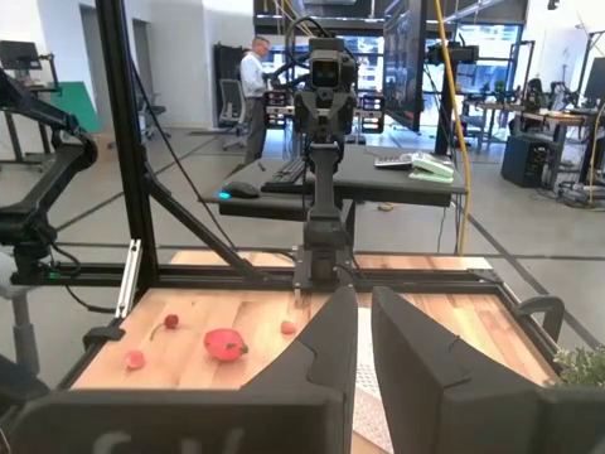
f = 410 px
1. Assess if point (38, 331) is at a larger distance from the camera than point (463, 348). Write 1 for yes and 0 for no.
1
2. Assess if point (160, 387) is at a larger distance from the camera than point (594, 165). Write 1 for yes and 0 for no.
0
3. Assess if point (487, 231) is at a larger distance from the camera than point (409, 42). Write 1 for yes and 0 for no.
1
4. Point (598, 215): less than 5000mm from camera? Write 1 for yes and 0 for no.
1
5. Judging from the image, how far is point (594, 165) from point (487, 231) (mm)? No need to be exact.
1797mm
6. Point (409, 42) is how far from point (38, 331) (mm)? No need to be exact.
1094mm
